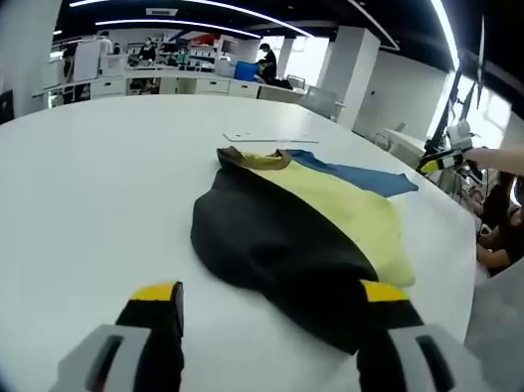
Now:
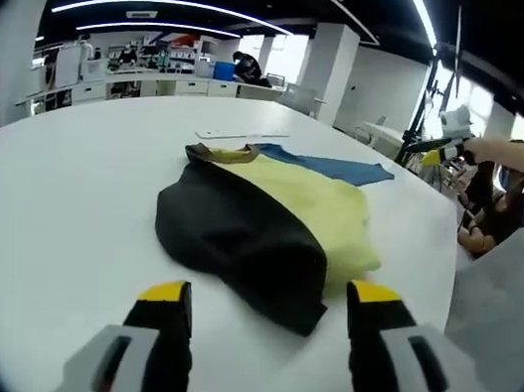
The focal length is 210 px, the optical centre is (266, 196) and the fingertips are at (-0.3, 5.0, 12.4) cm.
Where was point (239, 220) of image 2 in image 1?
[278, 232]
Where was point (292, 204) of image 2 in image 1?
[329, 216]
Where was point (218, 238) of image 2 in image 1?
[257, 251]
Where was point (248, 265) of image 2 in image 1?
[290, 281]
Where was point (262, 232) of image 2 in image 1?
[303, 247]
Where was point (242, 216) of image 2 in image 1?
[280, 228]
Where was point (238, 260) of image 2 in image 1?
[277, 275]
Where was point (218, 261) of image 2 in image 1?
[259, 277]
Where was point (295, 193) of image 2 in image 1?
[331, 203]
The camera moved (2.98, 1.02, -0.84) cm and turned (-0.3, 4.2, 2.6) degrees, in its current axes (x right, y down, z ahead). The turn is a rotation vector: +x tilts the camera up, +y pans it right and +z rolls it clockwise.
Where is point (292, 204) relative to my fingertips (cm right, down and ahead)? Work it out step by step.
In image 1: (329, 216)
Lens distortion: too large to triangulate
Estimated depth ≈ 29.1 cm
Right of the camera = (x - centre x) · depth / focal length = (292 - 266) · 29.1 / 210 = 3.6 cm
Down from the camera = (y - centre y) · depth / focal length = (204 - 196) · 29.1 / 210 = 1.1 cm
Offset = (right, down, depth) - fingertips = (3.6, 1.1, 29.1) - (-0.3, 5.0, 12.4) = (3.9, -3.9, 16.7) cm
Would closing now pinch that exact spot? no
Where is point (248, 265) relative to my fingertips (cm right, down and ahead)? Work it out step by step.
In image 1: (290, 281)
Lens distortion: too large to triangulate
Estimated depth ≈ 16.8 cm
Right of the camera ≈ -1.5 cm
Down from the camera ≈ 5.8 cm
Offset = (right, down, depth) - fingertips = (-1.5, 5.8, 16.8) - (-0.3, 5.0, 12.4) = (-1.2, 0.8, 4.4) cm
Would closing now pinch that exact spot? no
